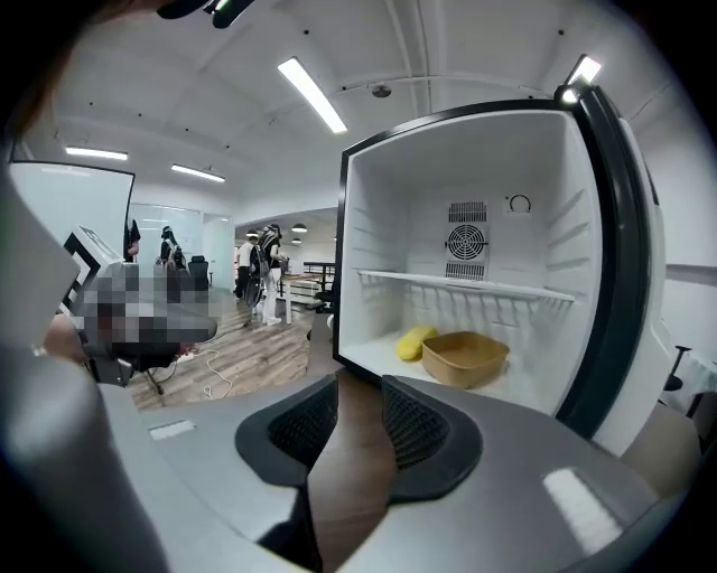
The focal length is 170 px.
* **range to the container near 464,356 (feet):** 1.0
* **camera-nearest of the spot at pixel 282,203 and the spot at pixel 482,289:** spot at pixel 482,289
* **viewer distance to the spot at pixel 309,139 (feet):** 8.9
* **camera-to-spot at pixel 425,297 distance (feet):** 1.4
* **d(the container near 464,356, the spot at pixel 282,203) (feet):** 13.5
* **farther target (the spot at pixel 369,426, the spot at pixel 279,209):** spot at pixel 279,209
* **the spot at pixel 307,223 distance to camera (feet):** 14.0
